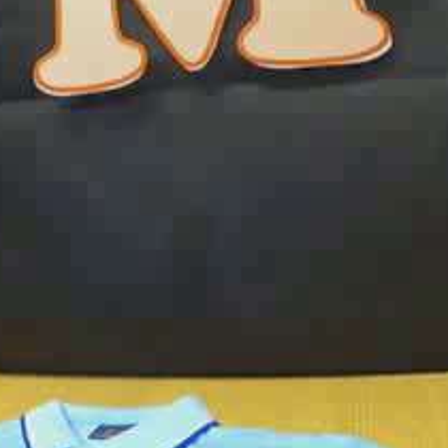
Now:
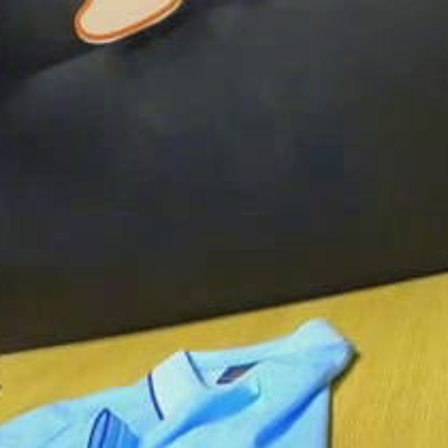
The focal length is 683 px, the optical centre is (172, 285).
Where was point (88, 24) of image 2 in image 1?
[46, 73]
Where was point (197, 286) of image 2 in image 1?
[70, 341]
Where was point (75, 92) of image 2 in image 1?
[12, 134]
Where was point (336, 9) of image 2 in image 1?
[278, 118]
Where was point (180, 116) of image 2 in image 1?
[102, 180]
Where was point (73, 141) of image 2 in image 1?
out of view
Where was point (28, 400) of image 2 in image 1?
out of view
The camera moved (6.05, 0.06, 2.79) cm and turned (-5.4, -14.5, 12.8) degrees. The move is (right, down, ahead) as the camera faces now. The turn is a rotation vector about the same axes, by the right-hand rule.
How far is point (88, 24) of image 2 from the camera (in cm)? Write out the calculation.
Match in image 1: (46, 73)
Lens distortion: too large to triangulate
Estimated depth ≈ 64.4 cm
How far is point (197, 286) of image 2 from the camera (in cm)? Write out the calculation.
Match in image 1: (70, 341)
Lens distortion: too large to triangulate
Estimated depth ≈ 72.4 cm
